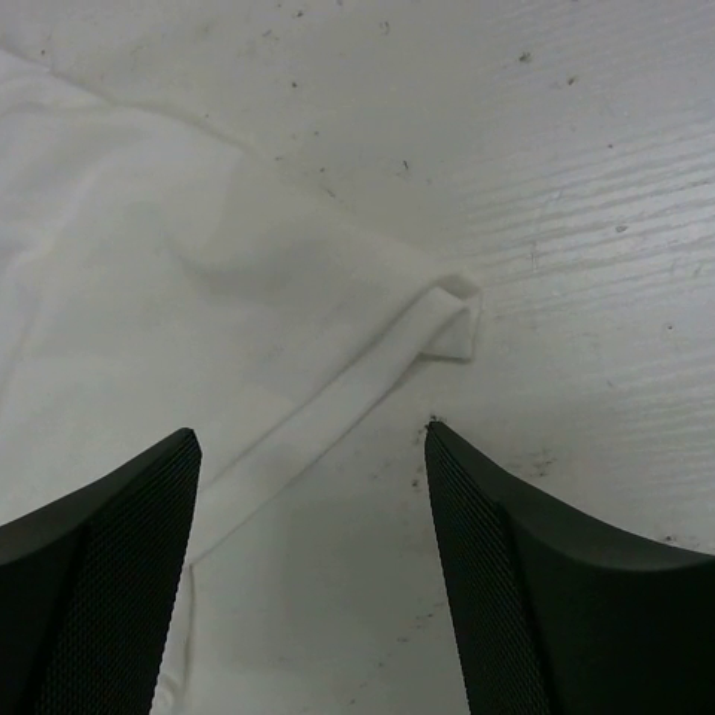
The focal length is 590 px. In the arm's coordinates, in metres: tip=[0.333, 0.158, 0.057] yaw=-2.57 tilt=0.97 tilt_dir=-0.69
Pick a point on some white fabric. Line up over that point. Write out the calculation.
White fabric: pixel (87, 282)
Where the gripper would land: (365, 427)
Error right in the picture: about -0.112 m
Error up in the picture: about 0.055 m
Picture right, in the arm's axes = (cos(yaw), sin(yaw)) = (cos(-2.57), sin(-2.57)) = (-0.841, -0.541)
Picture up, in the arm's axes = (-sin(yaw), cos(yaw)) = (0.541, -0.841)
Move = error right * picture right + error up * picture up = -0.112 * (-0.841, -0.541) + 0.055 * (0.541, -0.841) = (0.124, 0.014) m
Goal = tip + move = (0.333, 0.158) + (0.124, 0.014) = (0.457, 0.172) m
Distance to move = sqrt(0.124^2 + 0.014^2) = 0.125 m
Already lined up (within 0.02 m)? 0.125 >= 0.02, so no
